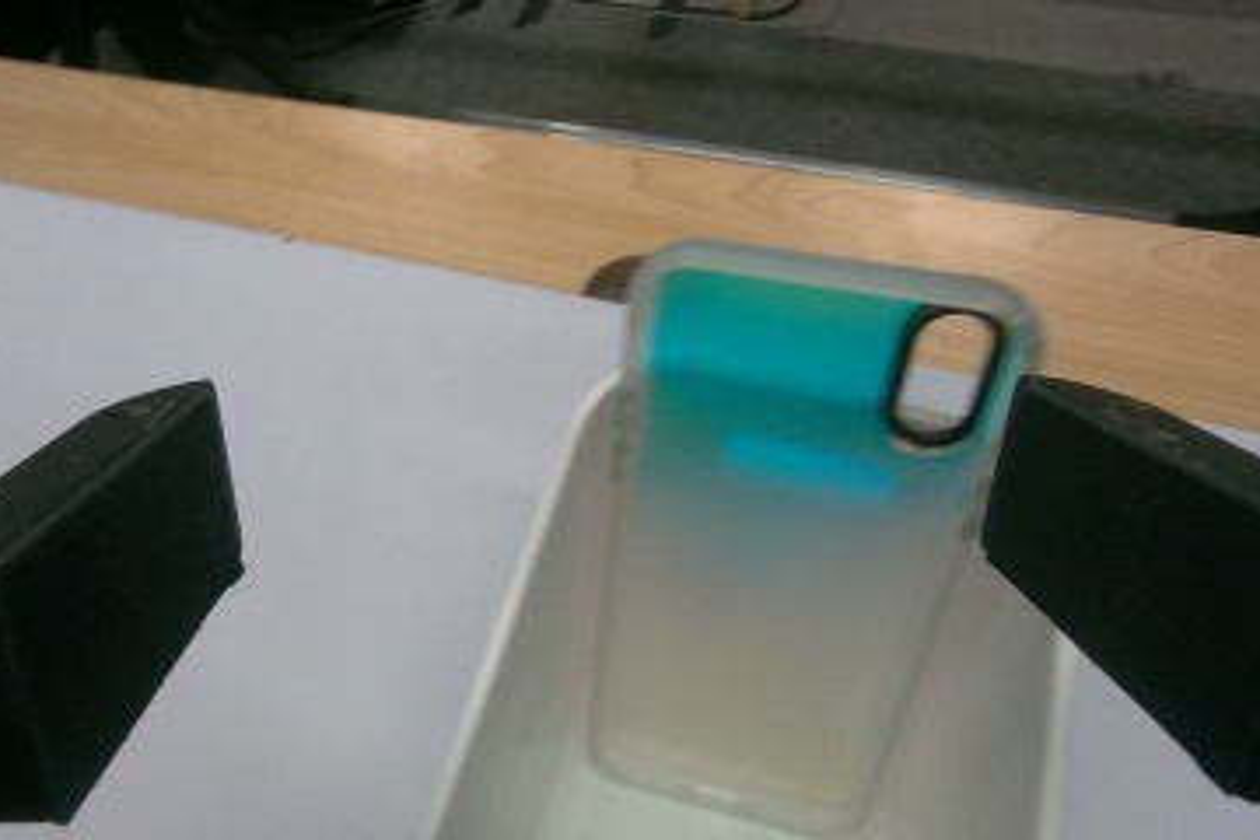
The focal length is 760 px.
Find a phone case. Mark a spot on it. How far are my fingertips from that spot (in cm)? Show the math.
Where the fingertips would meet: at (615, 464), depth ≈ 11.2 cm
Phone case: at (796, 533), depth ≈ 15.8 cm
Forward = object depth - fingertip depth = 15.8 - 11.2 = 4.6 cm
Right of the fingertips ≈ 4.1 cm
Down from the fingertips ≈ 1.7 cm
Total distance = √(forward² + right² + down²) = √(4.6² + 4.1² + 1.7²) = 6.4 cm
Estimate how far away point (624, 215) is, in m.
0.342
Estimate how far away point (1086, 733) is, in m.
0.202
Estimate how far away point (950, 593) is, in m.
0.155
